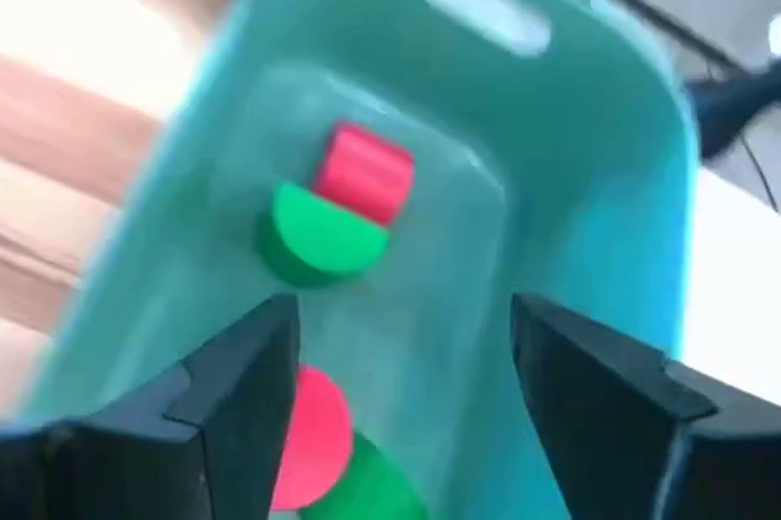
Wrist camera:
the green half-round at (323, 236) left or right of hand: Left
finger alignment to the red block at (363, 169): 0.9 centimetres left and 0.6 centimetres up
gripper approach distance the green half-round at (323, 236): 6.7 centimetres
